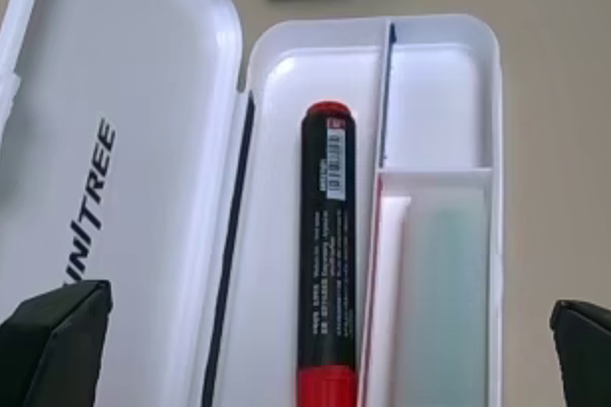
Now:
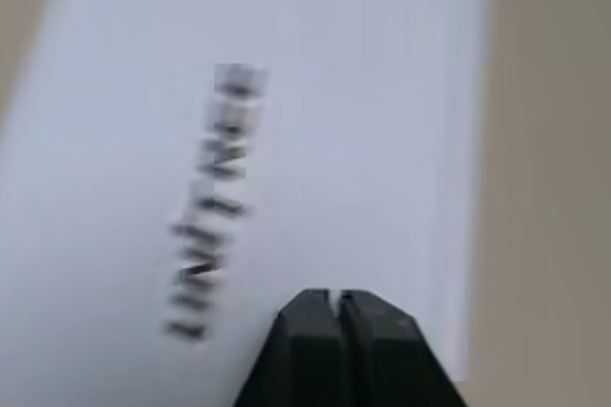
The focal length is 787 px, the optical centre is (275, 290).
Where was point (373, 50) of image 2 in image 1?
[427, 144]
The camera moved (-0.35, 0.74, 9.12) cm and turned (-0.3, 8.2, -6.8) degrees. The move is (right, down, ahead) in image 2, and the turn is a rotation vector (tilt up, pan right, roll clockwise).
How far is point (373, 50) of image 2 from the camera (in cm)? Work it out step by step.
In image 1: (427, 144)
Lens distortion: small
With the camera's turn undone = (427, 144) rotated by (0.3, -8.2, 6.8) degrees = (329, 155)
Shift in y = 155 - 50 = 105 px
Pixels from centre = 155 - 290 = -135 px
Depth = (focal length × move down - pixels from centre × move ahead) / shift = (787 × 0.74 - (-135) × 9.12) / 105 = (582.38 - (-1231.2)) / 105 = 1813.58 / 105 = 17.3 cm
